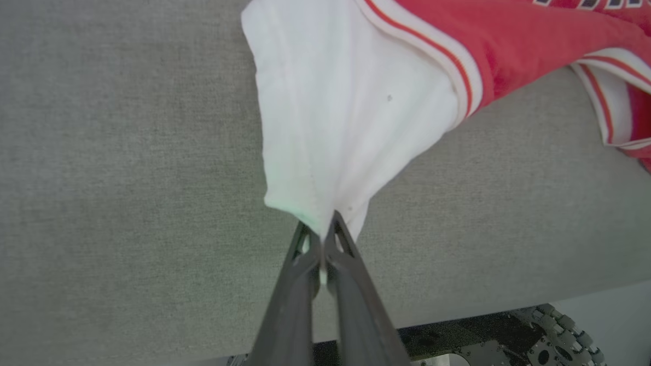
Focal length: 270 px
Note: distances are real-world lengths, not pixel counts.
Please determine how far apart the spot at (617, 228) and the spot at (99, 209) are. 0.361 m
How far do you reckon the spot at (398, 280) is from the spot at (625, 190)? 0.194 m
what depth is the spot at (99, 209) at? 0.136 m
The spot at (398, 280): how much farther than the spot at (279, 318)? 0.119 m
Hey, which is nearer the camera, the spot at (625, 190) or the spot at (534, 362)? the spot at (625, 190)
